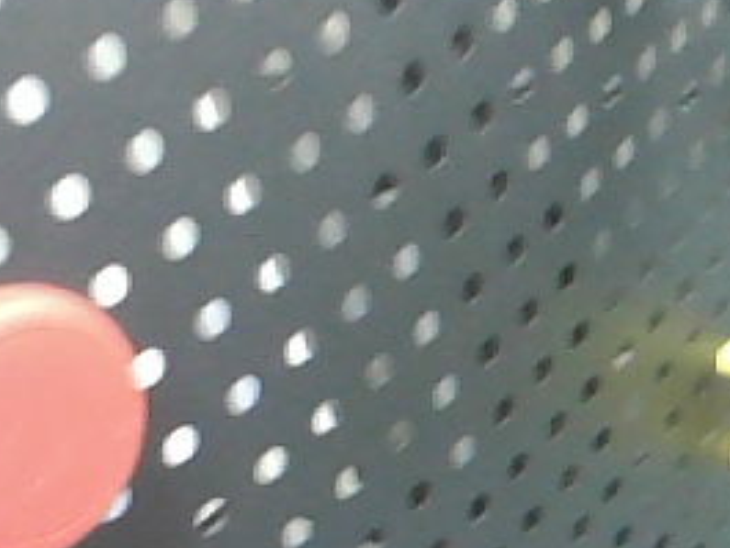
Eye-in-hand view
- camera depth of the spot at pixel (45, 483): 19.9 centimeters
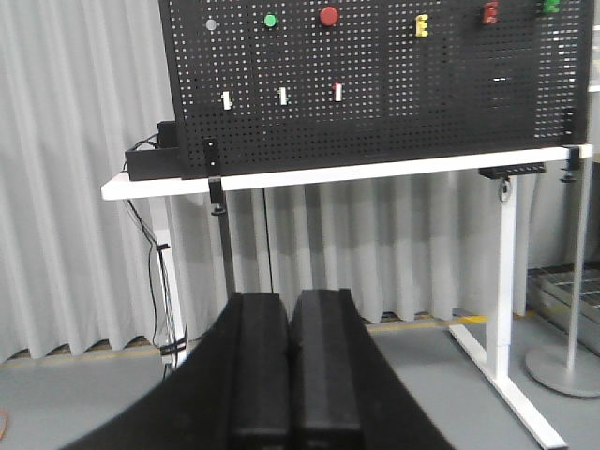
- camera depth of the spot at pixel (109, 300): 183.3 centimeters
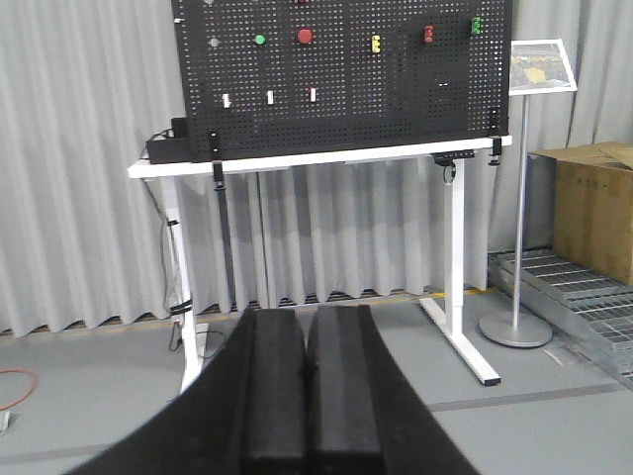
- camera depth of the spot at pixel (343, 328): 10.8 centimeters
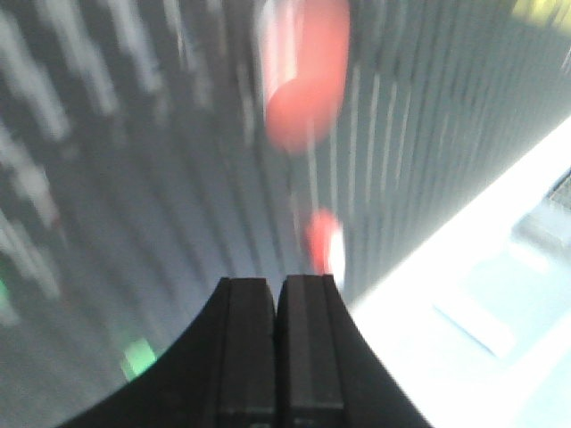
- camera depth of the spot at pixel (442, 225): 46.9 centimeters
